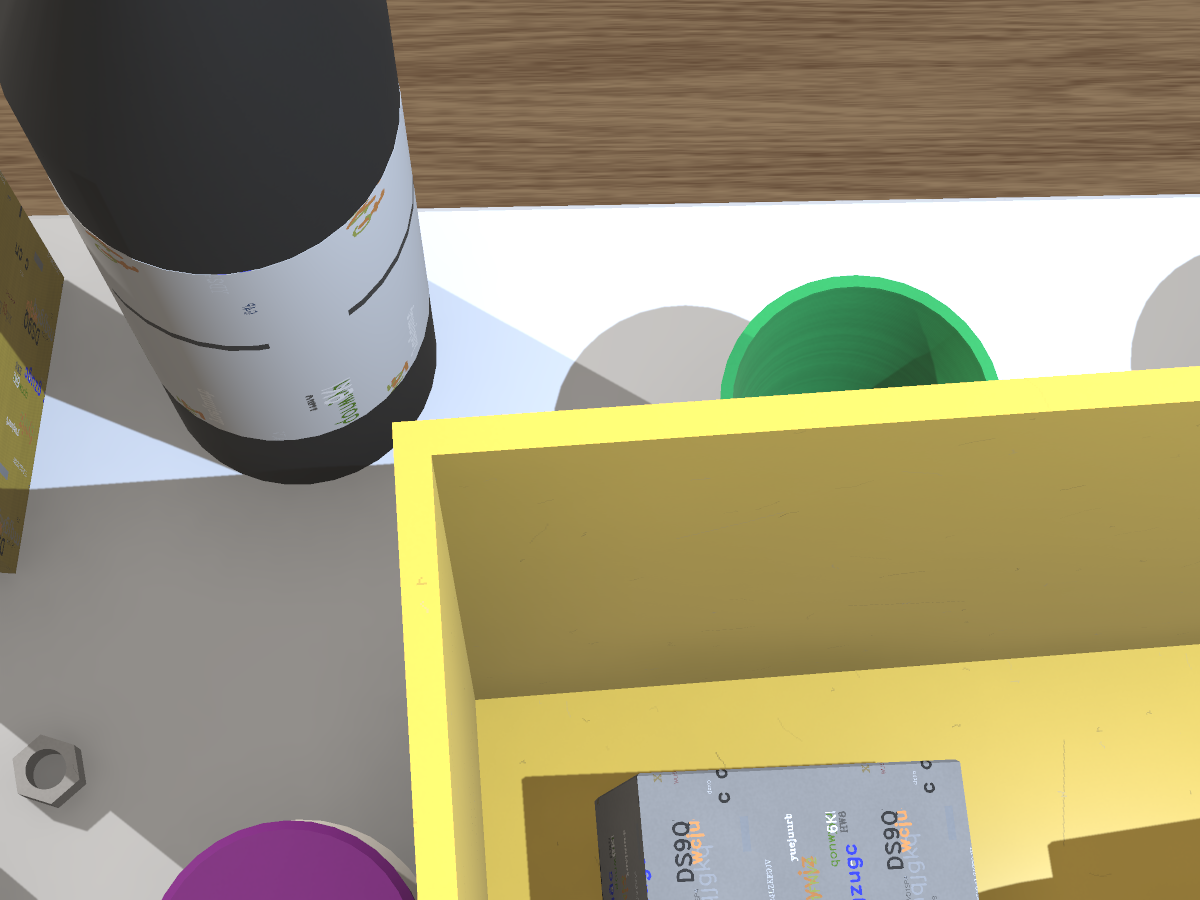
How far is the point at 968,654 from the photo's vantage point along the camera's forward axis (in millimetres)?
526

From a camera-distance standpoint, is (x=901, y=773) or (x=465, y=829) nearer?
(x=465, y=829)

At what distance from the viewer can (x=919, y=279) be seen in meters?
0.573

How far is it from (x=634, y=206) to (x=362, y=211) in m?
0.176

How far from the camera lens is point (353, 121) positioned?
1.246 ft

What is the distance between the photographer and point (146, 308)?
43.8cm

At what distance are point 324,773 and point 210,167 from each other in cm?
21.0

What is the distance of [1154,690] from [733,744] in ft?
0.377

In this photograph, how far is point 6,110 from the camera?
1.576m

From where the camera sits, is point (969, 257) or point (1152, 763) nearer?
point (1152, 763)

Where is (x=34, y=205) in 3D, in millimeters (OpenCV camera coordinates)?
(-442, -191, 1552)

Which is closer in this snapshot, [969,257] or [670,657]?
[670,657]

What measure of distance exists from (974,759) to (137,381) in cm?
25.2

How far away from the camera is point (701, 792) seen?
47.0 centimetres

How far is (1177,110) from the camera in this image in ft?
5.262

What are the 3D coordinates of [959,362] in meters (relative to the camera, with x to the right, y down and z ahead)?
(0.088, -0.021, 0.486)

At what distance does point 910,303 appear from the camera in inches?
19.01
